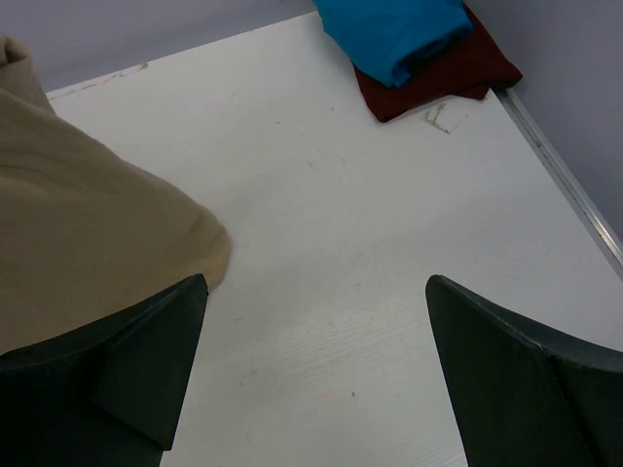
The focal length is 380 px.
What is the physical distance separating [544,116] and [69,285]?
1.827 feet

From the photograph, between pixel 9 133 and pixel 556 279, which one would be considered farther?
pixel 556 279

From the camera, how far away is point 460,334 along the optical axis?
11.5 centimetres

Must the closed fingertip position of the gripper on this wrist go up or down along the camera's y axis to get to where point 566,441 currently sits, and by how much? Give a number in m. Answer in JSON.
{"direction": "down", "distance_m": 0.018}

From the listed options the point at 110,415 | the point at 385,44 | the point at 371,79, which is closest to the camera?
the point at 110,415

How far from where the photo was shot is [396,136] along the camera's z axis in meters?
0.49

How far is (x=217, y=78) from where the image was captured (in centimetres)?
54.8

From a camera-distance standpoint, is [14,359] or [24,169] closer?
[14,359]

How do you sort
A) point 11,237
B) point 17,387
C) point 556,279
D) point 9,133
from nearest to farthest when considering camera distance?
point 17,387, point 9,133, point 11,237, point 556,279

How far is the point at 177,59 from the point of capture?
1.865 feet

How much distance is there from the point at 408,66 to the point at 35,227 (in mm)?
438

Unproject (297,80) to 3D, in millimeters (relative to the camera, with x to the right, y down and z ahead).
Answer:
(-31, -223, 535)

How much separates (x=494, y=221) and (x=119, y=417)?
1.408 feet

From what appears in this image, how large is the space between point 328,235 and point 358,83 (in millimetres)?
223

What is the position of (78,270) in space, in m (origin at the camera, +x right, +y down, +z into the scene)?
(-0.171, 0.022, 0.269)

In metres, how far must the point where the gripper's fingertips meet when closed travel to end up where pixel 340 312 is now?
0.27

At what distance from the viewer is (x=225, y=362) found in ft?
1.30

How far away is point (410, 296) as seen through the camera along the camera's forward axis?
1.337 feet

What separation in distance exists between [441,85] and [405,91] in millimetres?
48

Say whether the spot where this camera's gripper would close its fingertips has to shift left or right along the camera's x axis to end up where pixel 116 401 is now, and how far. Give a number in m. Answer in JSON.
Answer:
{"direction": "left", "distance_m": 0.044}

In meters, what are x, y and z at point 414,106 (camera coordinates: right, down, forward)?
(0.124, -0.174, 0.498)

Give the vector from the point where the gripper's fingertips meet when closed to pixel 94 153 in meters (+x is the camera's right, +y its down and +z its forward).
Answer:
(-0.135, -0.070, 0.080)

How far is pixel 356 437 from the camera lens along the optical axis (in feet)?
1.18

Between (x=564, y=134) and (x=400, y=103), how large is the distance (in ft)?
0.69

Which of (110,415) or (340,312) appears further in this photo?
(340,312)

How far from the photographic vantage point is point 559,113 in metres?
0.47

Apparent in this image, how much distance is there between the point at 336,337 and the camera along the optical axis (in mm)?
397
